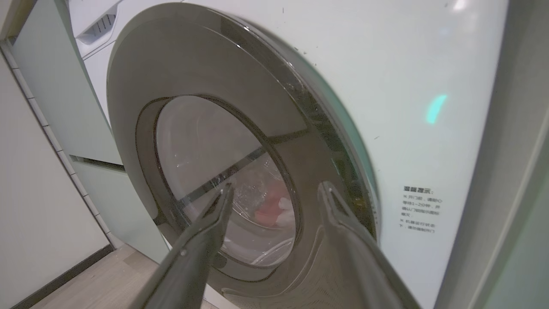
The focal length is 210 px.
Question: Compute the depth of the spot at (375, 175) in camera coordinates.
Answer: 20 centimetres

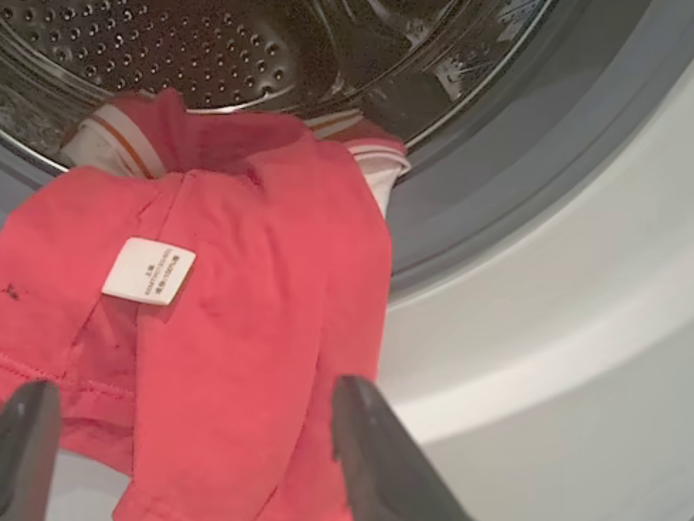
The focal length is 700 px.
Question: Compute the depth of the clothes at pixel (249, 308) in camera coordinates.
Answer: 27 centimetres

